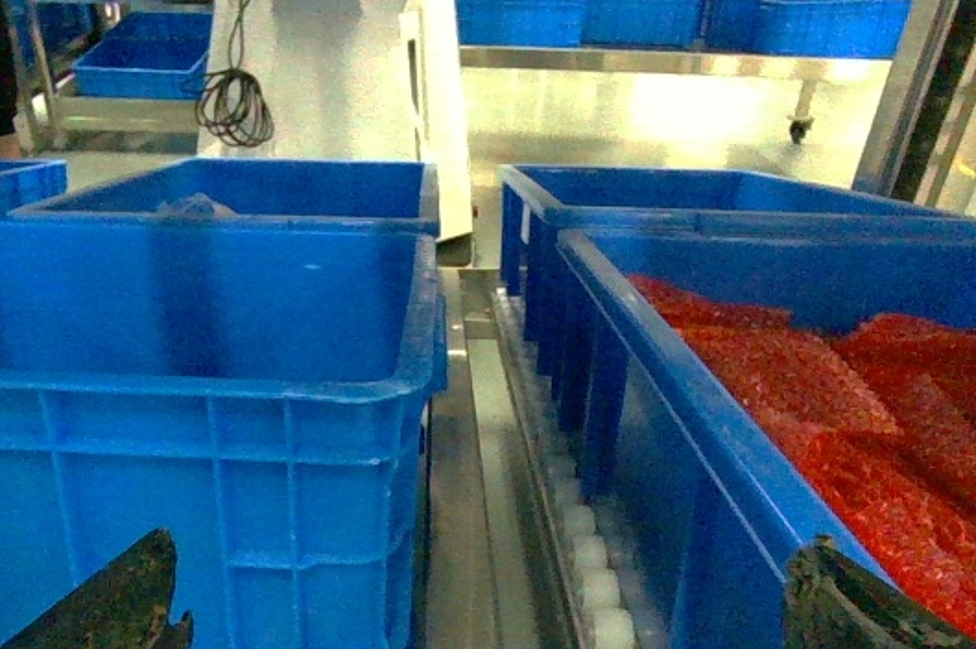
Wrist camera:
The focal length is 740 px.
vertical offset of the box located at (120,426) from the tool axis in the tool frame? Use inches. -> 3.3 in down
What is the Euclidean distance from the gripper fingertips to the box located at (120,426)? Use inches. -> 8.4 in
